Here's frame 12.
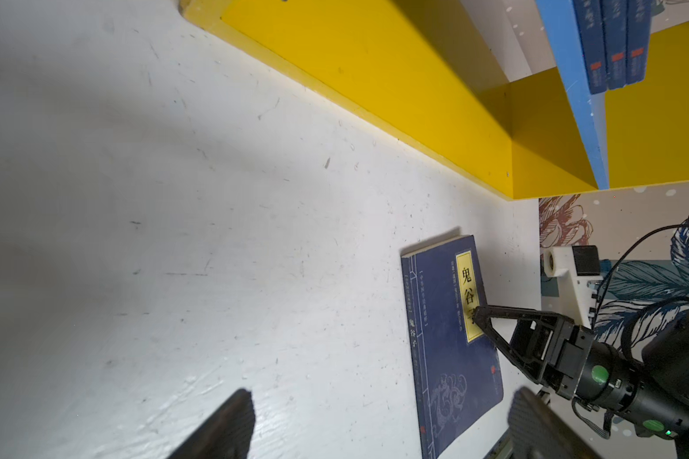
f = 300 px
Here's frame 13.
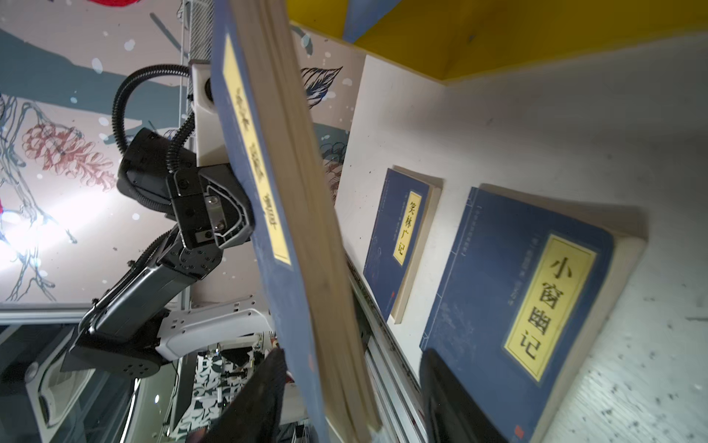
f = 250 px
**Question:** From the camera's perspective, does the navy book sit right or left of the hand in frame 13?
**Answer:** Right

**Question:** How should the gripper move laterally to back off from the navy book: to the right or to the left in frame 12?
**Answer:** Left

